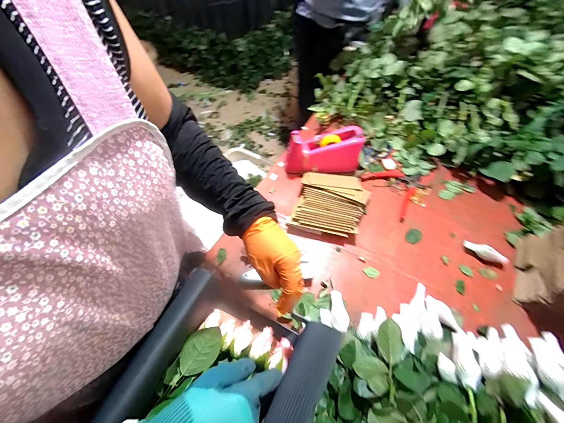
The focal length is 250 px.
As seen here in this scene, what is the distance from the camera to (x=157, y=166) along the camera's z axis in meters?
0.240

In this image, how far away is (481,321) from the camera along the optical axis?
496 mm

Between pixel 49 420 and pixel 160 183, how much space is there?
14.82 inches

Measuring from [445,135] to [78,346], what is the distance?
34.13 inches

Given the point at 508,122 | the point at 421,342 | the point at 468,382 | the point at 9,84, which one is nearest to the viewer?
the point at 9,84

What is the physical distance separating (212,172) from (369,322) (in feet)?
1.279

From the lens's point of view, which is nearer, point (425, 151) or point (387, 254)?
point (387, 254)

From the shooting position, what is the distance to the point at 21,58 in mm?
152

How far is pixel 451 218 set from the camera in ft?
2.067

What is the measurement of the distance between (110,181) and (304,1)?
114.7cm

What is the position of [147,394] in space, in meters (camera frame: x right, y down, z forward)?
(-0.160, 0.217, 0.296)

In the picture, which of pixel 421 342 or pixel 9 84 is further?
pixel 421 342

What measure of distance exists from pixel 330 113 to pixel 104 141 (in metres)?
0.731

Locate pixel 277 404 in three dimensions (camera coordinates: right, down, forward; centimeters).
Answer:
(-0.5, 21.3, 27.6)

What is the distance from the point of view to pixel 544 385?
36.5 cm

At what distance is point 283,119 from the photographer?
197.8 centimetres

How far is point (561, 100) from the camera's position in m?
0.631

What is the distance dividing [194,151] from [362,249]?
0.419 meters

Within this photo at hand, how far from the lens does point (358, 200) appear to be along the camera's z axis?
60.6 centimetres

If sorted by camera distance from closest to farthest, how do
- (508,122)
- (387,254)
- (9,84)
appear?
(9,84) < (387,254) < (508,122)

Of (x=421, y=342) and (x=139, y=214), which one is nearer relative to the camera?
(x=139, y=214)

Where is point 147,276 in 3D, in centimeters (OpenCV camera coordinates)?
(-14.9, 7.2, 27.7)

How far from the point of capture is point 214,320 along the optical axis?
14.97 inches
